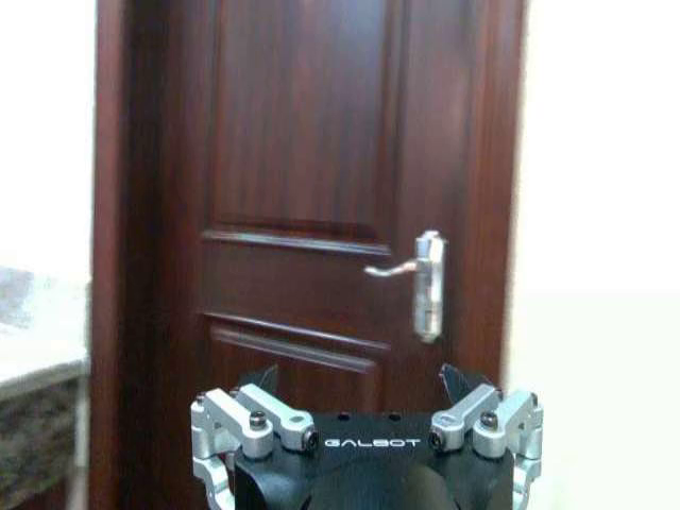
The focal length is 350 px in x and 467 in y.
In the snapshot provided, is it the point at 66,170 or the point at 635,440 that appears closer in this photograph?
the point at 635,440

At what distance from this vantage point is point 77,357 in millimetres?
735

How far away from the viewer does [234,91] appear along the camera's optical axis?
2.457 ft

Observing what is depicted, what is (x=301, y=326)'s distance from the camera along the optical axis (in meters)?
0.703

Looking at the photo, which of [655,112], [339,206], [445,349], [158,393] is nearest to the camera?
[655,112]

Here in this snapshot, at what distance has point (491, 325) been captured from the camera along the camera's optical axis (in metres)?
0.470

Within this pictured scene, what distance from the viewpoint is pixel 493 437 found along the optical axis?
0.130m

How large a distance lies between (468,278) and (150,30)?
77.0cm

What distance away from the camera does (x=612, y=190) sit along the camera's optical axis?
43.6 centimetres

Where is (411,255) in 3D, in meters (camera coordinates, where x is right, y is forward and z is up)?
(0.122, 0.621, 0.007)

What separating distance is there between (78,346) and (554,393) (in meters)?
0.918

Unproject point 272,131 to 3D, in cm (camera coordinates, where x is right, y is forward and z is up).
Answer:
(-14.8, 71.7, 20.1)

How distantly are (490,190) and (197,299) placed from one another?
25.25 inches

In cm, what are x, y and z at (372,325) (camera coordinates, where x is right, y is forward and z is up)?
(5.4, 64.9, -9.2)

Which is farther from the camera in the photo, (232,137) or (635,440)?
(232,137)

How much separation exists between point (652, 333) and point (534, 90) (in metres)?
0.272

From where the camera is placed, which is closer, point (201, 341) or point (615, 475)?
point (615, 475)

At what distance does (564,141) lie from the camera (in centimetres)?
45.3

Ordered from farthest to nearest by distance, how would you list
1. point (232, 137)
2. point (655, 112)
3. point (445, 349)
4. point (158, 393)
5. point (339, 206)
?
point (158, 393), point (232, 137), point (339, 206), point (445, 349), point (655, 112)

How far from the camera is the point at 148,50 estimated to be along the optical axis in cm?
75.6

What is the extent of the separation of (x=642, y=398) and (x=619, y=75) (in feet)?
1.000

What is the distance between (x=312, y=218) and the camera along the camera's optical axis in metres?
0.689

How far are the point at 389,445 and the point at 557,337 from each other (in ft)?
1.388
